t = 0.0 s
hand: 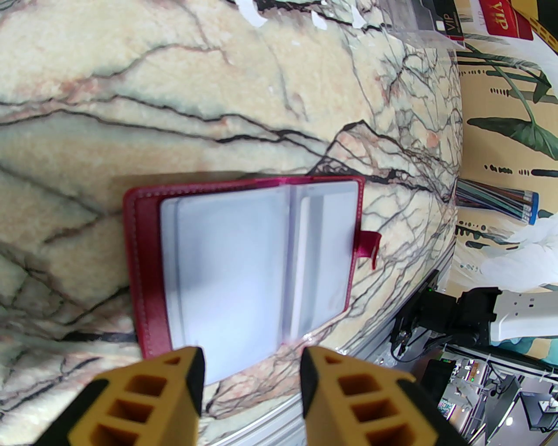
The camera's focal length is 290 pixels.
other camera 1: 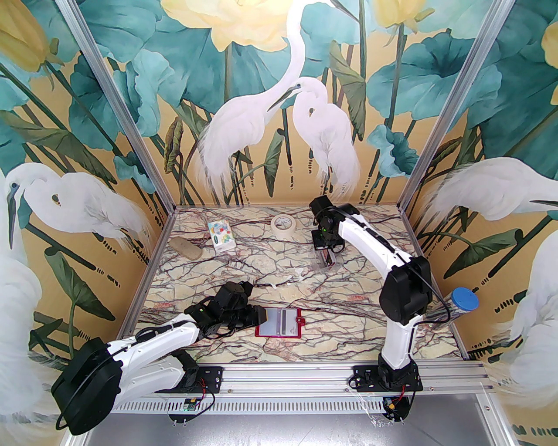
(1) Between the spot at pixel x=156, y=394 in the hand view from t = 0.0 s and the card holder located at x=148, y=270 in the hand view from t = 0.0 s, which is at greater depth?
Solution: card holder located at x=148, y=270 in the hand view from t = 0.0 s
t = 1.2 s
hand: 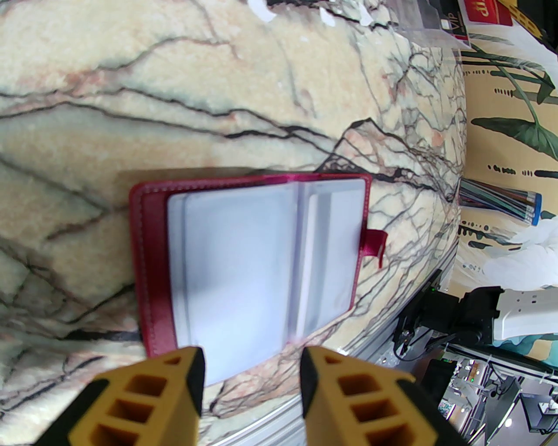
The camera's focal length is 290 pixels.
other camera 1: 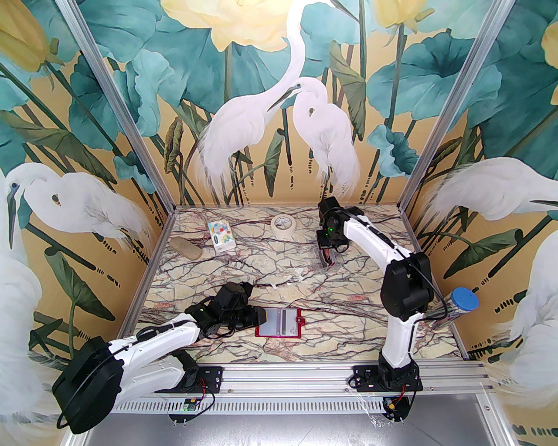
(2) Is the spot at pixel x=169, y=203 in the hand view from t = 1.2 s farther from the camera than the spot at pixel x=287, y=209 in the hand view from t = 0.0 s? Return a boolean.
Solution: False
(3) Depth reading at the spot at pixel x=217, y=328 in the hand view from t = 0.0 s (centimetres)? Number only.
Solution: 12.5
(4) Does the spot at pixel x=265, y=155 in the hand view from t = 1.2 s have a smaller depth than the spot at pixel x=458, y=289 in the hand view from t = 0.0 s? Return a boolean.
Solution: True
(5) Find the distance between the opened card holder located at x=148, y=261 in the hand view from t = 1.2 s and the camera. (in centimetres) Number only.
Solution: 9.7
